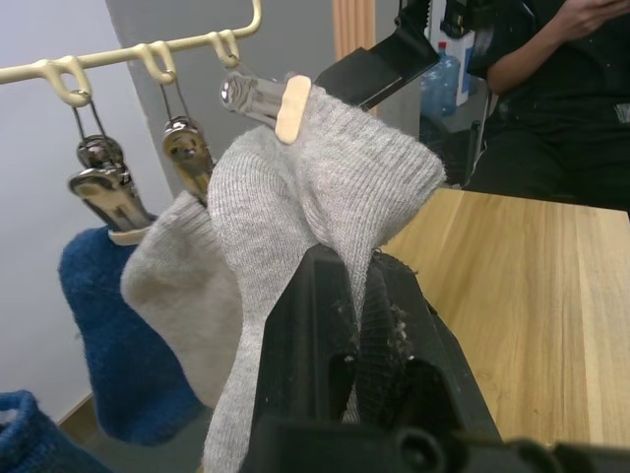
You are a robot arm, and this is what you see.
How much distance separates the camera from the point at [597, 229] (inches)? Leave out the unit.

17.3

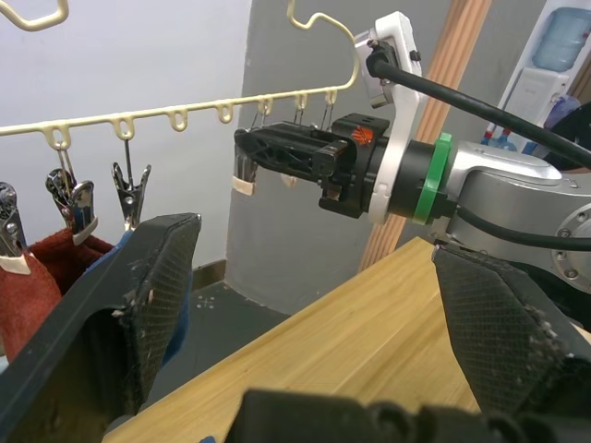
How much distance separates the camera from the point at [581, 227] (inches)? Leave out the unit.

7.2

